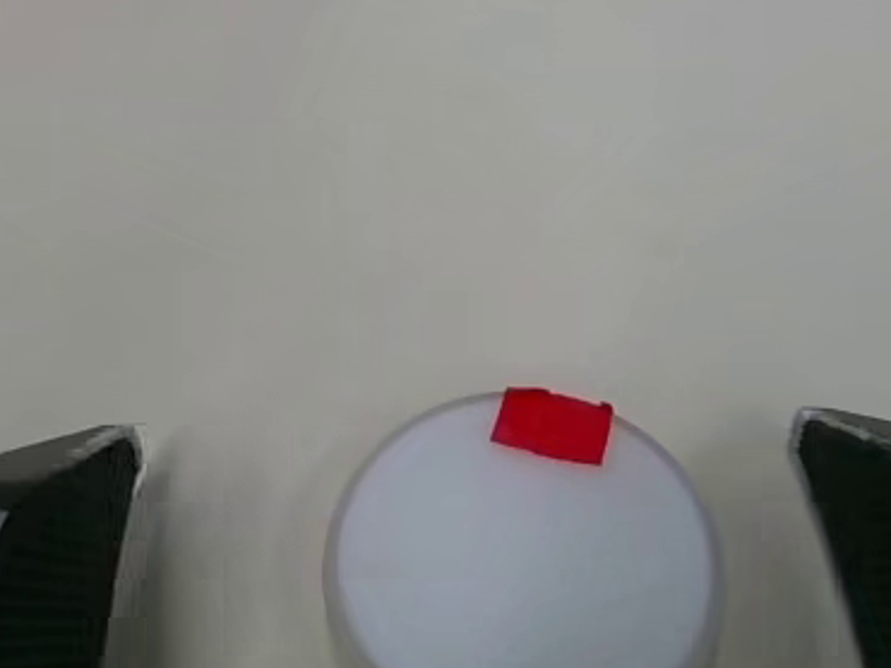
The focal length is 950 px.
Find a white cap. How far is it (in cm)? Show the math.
Pixel: (527, 585)
Opposite edges: (328, 553), (713, 636)
Size in pixels = √((713 - 328)² + (636 - 553)²) = 394 px
True size ≈ 3.5 cm
Depth = focal length × true size / size in pixels = 950 × 3.5 / 394 = 8.4 cm
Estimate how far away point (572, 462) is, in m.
0.092
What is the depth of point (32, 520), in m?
0.076
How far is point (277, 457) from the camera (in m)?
0.106
